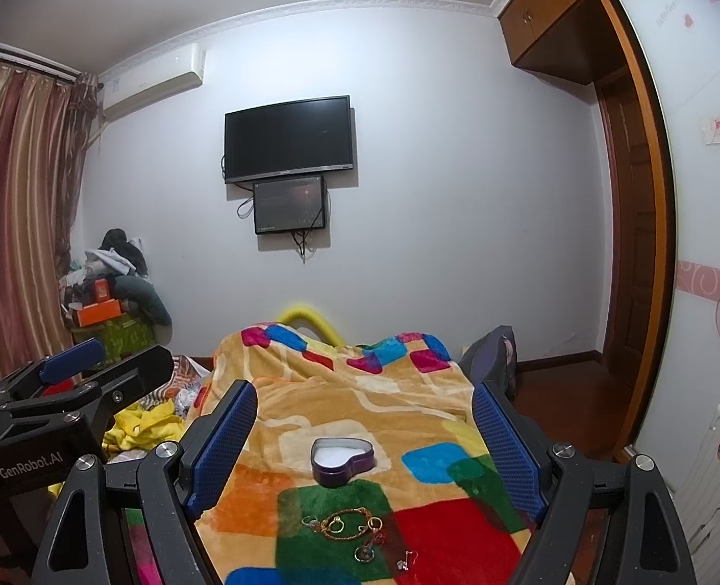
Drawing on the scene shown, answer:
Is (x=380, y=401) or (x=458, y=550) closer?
(x=458, y=550)

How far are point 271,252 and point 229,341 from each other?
87.3 cm

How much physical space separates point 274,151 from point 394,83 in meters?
0.800

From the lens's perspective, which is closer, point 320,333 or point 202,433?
point 202,433

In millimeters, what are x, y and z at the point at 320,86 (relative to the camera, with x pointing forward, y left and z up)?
(1547, 232, 1201)

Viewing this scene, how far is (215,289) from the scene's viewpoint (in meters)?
1.772

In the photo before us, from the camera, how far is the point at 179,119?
1570 millimetres

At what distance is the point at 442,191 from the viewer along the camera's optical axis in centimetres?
166.0

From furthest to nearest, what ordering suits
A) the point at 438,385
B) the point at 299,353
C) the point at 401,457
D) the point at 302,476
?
the point at 299,353 > the point at 438,385 > the point at 401,457 > the point at 302,476

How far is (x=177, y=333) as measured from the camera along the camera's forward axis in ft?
5.987

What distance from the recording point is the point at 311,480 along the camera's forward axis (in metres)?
0.411

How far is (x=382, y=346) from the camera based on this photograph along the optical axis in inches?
42.06

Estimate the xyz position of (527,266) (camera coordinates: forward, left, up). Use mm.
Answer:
(1736, -1027, 163)

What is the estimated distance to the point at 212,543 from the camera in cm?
24.7

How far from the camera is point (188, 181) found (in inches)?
64.98

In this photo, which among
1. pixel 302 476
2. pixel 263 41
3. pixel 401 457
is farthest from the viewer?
pixel 263 41

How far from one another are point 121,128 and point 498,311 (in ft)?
9.523

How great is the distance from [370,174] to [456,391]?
1.264m

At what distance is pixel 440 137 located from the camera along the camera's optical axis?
1601 mm

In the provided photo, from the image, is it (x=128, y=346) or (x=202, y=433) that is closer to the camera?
(x=202, y=433)

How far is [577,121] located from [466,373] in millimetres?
1862

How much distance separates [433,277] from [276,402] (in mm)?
1308

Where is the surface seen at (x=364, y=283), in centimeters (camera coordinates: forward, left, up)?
(176.1, -2.5, 5.1)
